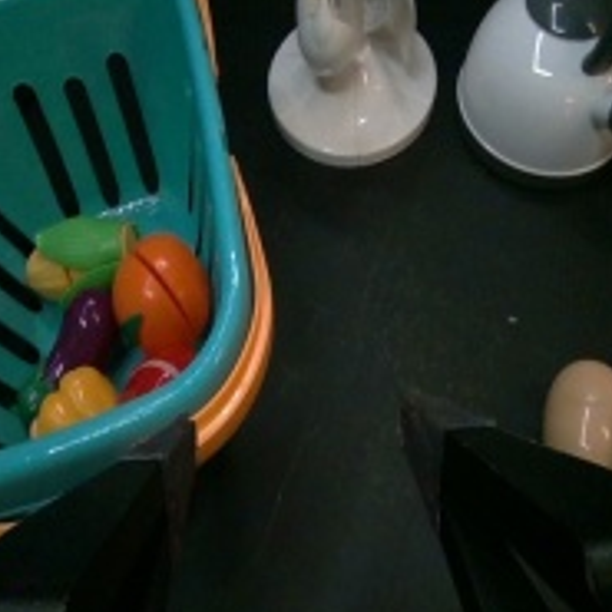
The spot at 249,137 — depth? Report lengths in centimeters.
44.2

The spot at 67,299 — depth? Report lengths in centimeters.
35.6

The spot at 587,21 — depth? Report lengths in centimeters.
35.8

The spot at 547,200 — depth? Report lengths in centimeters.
38.6

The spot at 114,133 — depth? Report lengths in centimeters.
39.1

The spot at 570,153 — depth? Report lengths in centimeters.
37.4

